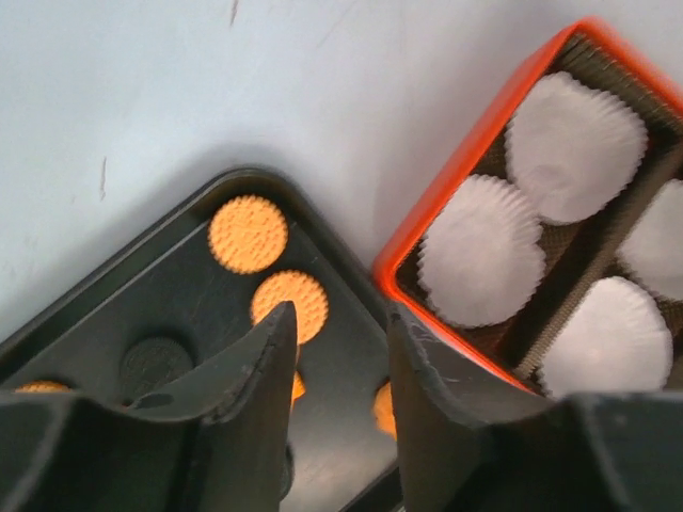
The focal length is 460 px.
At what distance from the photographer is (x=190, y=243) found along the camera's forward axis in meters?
0.301

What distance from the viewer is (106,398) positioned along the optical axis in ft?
0.975

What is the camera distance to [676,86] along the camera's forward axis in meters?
0.326

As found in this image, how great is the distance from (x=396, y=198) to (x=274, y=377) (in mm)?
226

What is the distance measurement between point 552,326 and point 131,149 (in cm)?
29.6

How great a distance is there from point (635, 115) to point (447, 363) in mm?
295

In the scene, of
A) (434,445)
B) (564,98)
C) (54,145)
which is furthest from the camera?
(564,98)

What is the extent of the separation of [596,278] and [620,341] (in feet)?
0.228

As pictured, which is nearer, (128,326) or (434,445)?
(434,445)

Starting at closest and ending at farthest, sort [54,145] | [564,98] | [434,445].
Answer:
[434,445]
[54,145]
[564,98]

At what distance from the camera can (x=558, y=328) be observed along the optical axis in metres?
0.296

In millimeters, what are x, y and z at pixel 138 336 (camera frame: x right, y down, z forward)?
(-132, 52, 298)

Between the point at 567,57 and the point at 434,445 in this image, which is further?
the point at 567,57

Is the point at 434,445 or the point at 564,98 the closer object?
the point at 434,445

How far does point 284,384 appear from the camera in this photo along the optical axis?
11.9cm

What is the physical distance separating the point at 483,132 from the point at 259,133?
14.3cm

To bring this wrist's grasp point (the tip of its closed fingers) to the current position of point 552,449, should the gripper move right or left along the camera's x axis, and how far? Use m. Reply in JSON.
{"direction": "right", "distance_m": 0.018}

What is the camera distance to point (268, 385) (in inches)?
3.75

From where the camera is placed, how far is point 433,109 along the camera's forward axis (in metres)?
0.314

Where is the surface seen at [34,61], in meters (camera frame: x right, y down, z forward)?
(-0.195, -0.124, 0.291)

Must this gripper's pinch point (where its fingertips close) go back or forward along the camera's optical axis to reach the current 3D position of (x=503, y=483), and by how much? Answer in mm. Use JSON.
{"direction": "back", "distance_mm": 99}

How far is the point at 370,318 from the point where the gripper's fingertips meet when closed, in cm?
16.4

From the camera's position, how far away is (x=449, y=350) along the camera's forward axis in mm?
101

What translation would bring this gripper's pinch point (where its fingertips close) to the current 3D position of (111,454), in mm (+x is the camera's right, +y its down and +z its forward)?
(-20, -1, -109)

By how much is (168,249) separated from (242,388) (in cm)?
24.3

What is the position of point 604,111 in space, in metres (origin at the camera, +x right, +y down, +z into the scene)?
(0.180, -0.099, 0.310)

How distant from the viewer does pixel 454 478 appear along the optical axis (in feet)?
0.197
